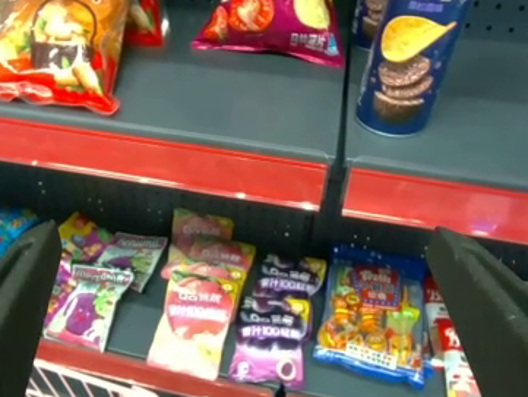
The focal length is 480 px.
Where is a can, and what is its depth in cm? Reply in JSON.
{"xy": [424, 13], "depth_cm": 36.0}
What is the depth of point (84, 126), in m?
0.43
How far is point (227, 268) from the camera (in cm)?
81.8
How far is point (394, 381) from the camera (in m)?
0.71
